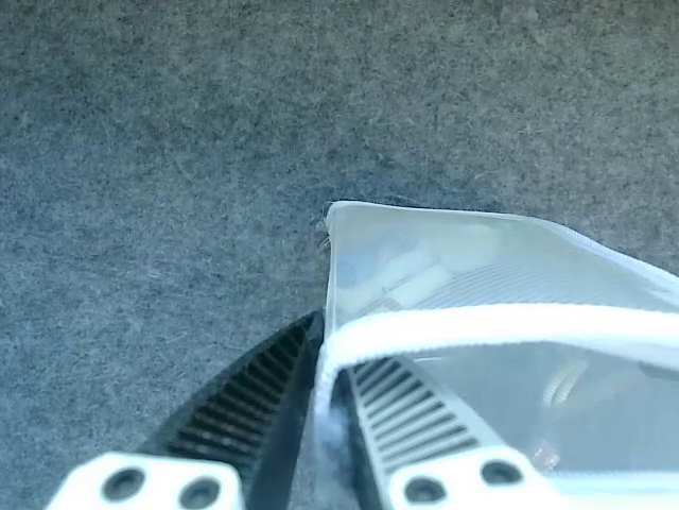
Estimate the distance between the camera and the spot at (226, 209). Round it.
about 30 centimetres

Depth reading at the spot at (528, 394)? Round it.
about 27 centimetres

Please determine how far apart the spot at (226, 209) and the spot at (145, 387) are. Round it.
about 12 centimetres

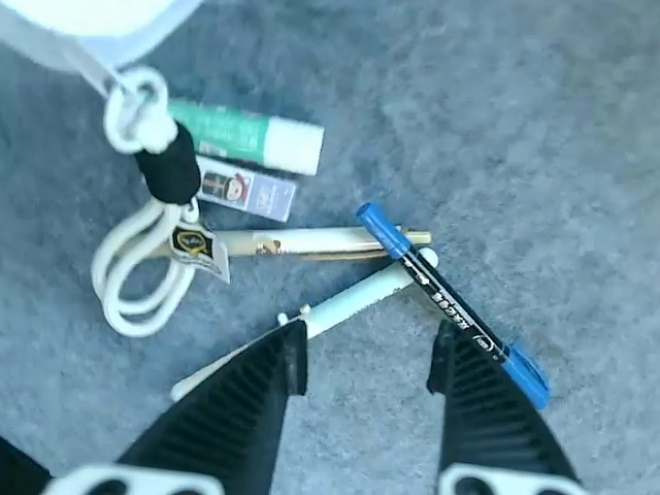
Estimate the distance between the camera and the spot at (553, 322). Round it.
about 23 centimetres

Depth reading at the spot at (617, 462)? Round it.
about 26 centimetres

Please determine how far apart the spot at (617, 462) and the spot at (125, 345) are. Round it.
about 27 centimetres

